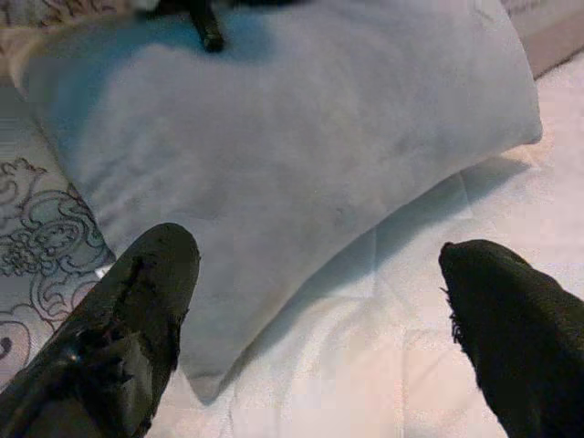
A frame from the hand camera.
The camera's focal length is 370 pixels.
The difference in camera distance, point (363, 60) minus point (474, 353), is 6.5 inches.
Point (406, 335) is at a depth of 9.7 inches.
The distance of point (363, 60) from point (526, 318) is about 8.7 inches.
